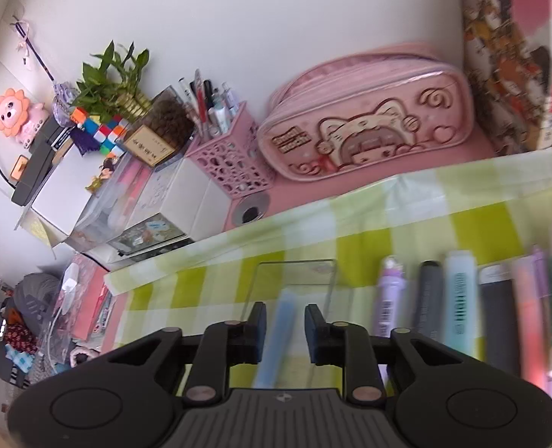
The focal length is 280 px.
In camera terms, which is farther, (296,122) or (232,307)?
(232,307)

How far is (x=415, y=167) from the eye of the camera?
0.258 metres

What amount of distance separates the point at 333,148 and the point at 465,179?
133 mm

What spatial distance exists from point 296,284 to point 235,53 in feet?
0.888

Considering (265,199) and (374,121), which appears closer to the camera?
(374,121)

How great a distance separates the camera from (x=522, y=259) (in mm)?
137

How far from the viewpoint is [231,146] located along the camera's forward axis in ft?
1.061

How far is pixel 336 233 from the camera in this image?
26.9 centimetres

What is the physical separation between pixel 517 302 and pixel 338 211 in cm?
18.1

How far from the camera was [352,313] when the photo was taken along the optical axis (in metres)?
0.214

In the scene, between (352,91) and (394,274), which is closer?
(394,274)

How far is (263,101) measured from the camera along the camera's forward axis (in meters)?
0.341

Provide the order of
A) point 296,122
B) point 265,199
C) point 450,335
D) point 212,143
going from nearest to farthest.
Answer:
point 450,335 < point 296,122 < point 212,143 < point 265,199

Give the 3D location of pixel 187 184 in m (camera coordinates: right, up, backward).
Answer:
(-0.108, 0.050, -0.333)

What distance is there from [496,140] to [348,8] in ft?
0.665

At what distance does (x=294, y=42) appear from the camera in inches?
10.70

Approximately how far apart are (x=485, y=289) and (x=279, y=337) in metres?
0.174

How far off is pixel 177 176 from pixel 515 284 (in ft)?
1.145

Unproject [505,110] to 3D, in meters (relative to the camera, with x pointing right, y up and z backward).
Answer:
(0.202, 0.107, -0.175)

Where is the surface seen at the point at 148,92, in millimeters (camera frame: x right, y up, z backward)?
(-175, 184, -331)

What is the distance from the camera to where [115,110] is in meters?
0.294

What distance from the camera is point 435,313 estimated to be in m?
0.166

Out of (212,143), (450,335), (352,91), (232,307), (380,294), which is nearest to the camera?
(450,335)
